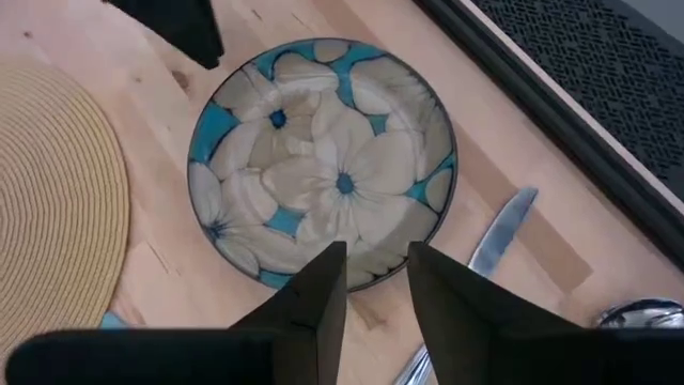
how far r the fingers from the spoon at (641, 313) I'd put it at 244 millimeters.
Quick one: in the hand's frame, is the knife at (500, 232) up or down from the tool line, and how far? The gripper should go 71 millimeters down.
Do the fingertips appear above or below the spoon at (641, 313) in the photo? In the photo, the fingertips are above the spoon at (641, 313).
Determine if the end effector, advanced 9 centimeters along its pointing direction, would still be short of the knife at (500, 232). yes
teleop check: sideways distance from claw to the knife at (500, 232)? Close to 115 millimeters to the right.
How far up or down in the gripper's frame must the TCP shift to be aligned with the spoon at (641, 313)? Go 106 millimeters down.
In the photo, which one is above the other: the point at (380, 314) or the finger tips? In the photo, the finger tips are above the point at (380, 314).
